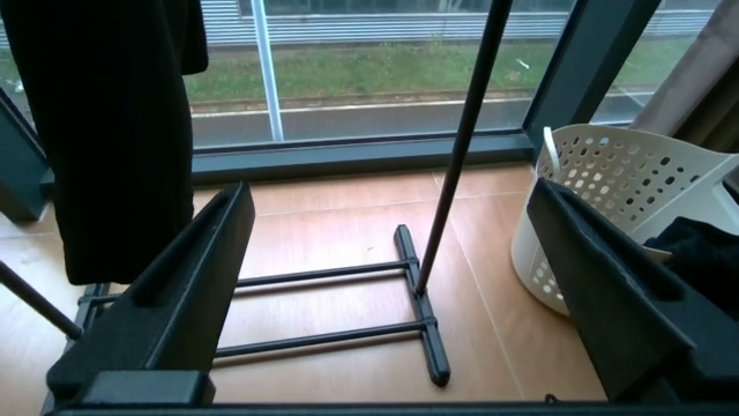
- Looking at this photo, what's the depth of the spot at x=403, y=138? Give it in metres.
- about 1.196 metres
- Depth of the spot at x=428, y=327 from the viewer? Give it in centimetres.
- about 81.5 centimetres
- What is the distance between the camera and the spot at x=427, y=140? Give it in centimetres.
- about 121.1 centimetres
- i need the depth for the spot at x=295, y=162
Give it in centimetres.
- about 110.7 centimetres
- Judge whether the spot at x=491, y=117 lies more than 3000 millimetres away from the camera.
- no
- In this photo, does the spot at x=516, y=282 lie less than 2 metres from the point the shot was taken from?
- yes
